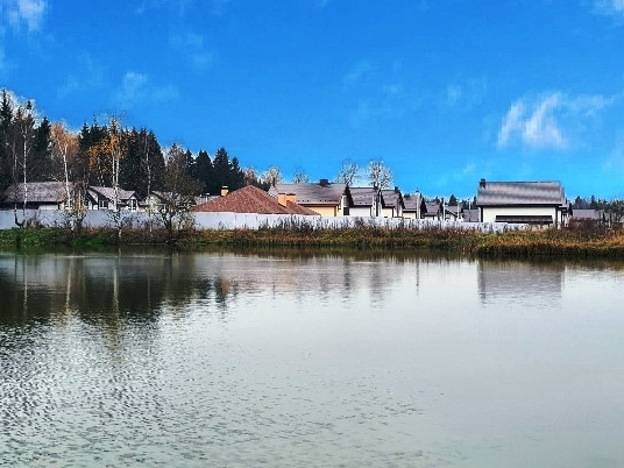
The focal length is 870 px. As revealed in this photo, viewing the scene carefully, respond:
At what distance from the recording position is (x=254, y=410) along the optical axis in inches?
390

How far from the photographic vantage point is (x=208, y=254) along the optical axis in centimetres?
4630

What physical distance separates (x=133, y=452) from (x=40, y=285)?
1843 centimetres

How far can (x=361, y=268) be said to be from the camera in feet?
115

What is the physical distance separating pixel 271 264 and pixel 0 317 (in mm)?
19420

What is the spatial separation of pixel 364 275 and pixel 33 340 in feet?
58.0

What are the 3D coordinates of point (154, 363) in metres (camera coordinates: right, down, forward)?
(-2.30, 1.89, 12.65)

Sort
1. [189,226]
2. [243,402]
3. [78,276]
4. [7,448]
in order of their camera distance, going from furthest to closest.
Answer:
[189,226], [78,276], [243,402], [7,448]

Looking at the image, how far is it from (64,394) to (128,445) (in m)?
2.48

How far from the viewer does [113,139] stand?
243 feet

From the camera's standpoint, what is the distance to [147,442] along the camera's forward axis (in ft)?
27.9

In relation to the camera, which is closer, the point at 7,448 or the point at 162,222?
the point at 7,448

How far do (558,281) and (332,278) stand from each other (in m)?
7.41

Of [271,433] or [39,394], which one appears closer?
[271,433]

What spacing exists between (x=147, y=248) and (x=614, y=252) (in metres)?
26.6

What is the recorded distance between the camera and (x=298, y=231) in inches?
2312

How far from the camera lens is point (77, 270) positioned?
106ft

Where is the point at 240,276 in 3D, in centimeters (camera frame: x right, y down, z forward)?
(-243, 144, 2945)

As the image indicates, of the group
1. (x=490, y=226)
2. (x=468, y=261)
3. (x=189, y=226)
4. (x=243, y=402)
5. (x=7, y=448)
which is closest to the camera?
(x=7, y=448)

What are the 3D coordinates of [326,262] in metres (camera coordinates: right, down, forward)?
(0.64, 1.28, 39.18)

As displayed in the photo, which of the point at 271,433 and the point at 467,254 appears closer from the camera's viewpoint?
the point at 271,433

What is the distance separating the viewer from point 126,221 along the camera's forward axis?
62.2 metres

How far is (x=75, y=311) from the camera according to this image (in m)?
19.0
